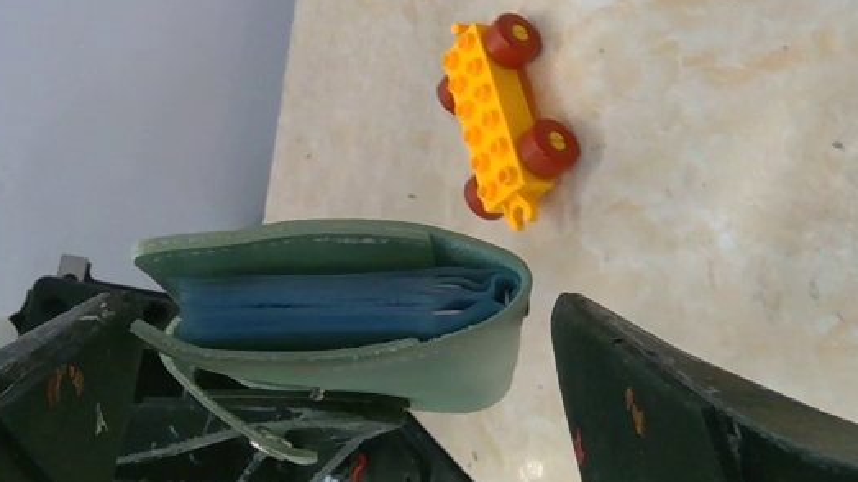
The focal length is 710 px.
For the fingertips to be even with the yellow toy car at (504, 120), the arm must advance 0.176 m.
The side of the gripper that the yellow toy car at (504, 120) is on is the right.
